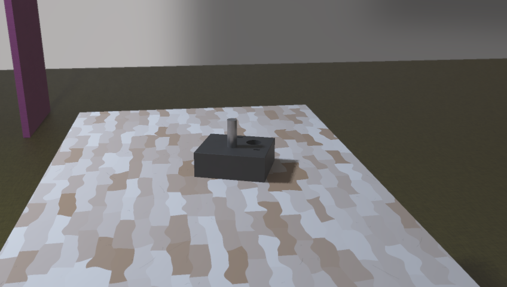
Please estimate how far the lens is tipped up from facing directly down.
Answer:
71 degrees
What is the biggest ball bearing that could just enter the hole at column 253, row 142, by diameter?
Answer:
0.029 m
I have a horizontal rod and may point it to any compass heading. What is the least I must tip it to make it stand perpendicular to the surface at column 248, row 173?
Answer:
0 degrees
